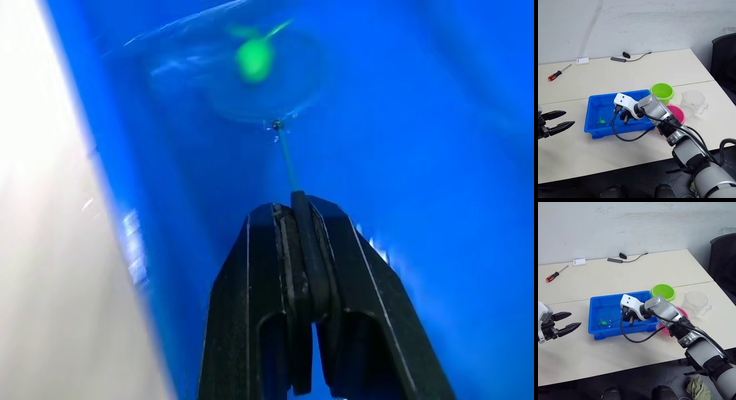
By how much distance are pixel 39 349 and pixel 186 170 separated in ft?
0.32

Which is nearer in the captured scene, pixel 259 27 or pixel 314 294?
pixel 314 294

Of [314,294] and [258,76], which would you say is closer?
[314,294]

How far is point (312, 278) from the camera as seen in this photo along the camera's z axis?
6.2 cm

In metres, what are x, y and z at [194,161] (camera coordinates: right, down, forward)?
(-0.034, -0.017, 0.156)

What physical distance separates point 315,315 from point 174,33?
0.527ft

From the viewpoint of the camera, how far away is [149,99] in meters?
0.16

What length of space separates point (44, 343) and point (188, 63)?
0.15 meters

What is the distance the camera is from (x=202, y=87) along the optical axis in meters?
0.17

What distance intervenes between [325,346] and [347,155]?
108mm

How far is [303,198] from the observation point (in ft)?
0.28

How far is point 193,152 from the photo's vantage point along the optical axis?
0.16m

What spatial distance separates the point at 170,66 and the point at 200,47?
0.02 m

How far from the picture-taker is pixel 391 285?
2.37 inches

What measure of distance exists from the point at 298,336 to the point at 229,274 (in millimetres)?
17

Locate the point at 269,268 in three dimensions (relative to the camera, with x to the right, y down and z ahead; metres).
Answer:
(0.000, 0.013, 0.063)

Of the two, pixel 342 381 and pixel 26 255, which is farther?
pixel 26 255

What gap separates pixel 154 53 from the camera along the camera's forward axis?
0.539ft

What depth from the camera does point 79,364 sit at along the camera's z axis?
0.13m

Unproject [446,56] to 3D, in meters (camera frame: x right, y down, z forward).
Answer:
(0.094, -0.074, 0.170)

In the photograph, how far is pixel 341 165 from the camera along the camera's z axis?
0.15 m
